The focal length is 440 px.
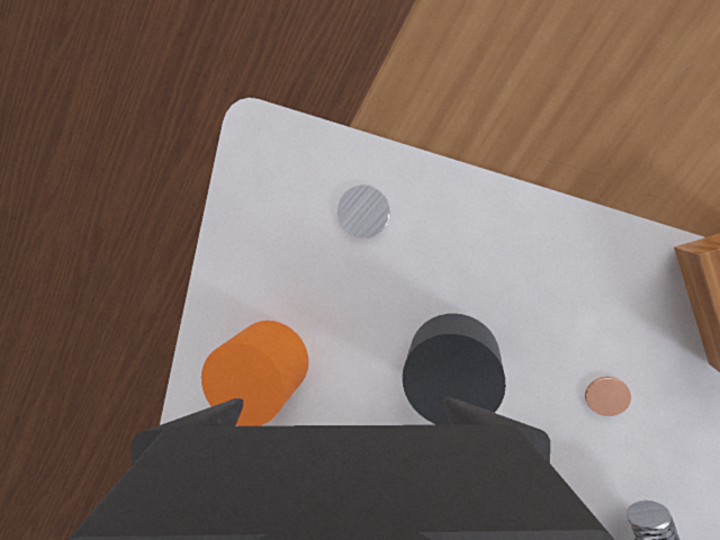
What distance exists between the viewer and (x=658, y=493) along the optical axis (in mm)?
200

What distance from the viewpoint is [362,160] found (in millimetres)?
200

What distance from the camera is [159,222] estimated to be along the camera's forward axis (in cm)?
118.5

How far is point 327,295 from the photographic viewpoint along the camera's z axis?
0.217 metres

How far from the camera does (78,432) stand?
55.18 inches

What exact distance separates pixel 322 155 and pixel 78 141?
1.271 metres

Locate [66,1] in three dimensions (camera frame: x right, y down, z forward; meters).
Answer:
(-0.743, -0.680, 1.119)

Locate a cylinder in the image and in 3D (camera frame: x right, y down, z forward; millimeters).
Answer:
(257,370), at (-46, 45, 196)

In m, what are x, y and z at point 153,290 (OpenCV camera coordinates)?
(-0.576, 0.058, 1.233)

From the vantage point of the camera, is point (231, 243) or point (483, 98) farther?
point (231, 243)

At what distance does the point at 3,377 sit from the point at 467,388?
5.745 ft

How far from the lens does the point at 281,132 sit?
0.206m

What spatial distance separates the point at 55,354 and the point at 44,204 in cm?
46.1

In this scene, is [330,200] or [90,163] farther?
[90,163]

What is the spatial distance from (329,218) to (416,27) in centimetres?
9.0

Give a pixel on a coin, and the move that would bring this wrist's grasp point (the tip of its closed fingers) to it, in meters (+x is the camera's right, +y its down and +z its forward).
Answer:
(363, 210), offset (0.008, -0.077, 0.035)

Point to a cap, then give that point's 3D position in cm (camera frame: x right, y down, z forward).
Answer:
(452, 367), at (3.8, 4.0, 18.0)

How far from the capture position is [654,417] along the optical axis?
0.194m

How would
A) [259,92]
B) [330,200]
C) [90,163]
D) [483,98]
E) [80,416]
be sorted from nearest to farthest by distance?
[483,98]
[330,200]
[259,92]
[90,163]
[80,416]

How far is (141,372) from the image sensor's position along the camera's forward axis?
51.14 inches
